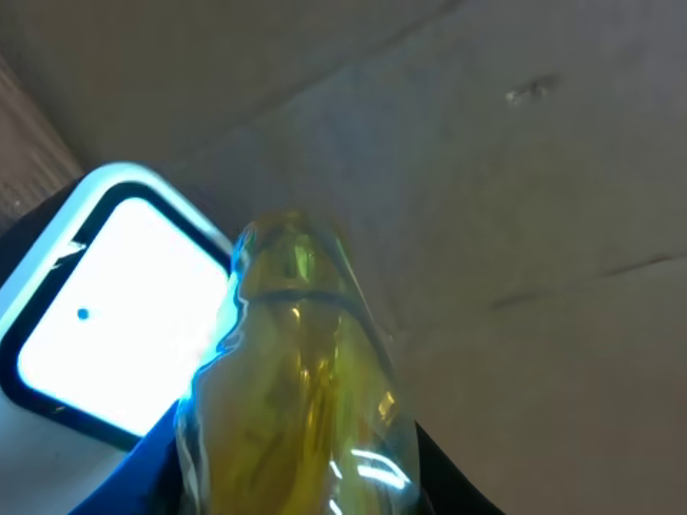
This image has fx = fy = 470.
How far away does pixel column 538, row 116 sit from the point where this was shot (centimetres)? 20.4 cm.
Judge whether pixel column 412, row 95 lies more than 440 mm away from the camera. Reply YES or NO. NO.
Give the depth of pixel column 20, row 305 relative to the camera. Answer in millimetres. 128 mm.
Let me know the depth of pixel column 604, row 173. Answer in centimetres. 20.9 cm.
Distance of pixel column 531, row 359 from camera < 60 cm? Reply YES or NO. YES.
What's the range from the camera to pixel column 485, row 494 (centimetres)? 31.8 cm.
